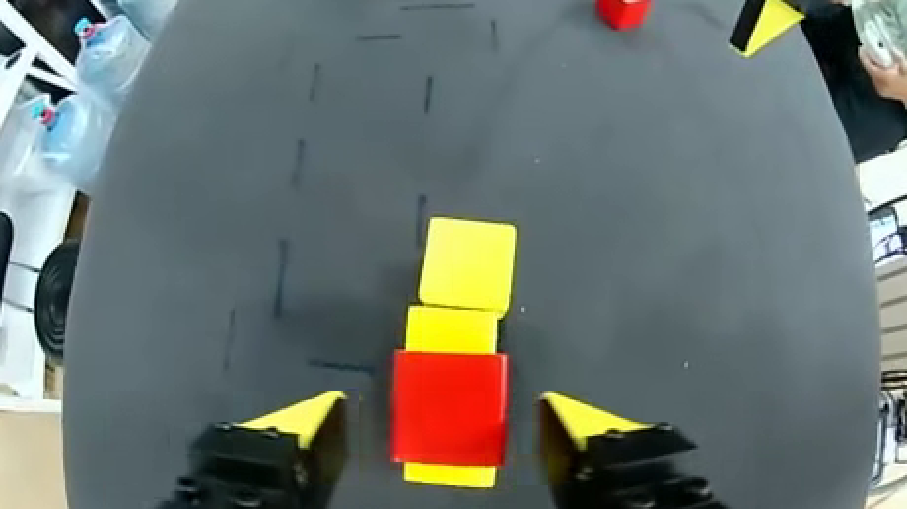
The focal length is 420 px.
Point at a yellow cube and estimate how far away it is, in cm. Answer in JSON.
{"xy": [468, 263], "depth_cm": 14.2}
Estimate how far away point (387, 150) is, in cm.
25.7
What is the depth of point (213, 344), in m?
0.23
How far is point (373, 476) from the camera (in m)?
0.20
